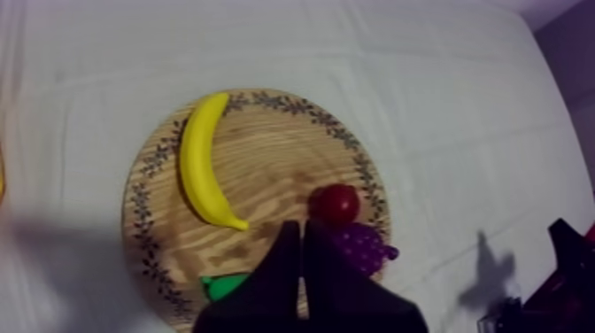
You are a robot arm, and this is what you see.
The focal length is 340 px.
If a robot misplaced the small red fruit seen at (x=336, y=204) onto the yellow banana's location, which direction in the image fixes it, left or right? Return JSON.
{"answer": "right"}
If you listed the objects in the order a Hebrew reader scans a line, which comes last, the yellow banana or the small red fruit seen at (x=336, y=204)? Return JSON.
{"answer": "the yellow banana"}
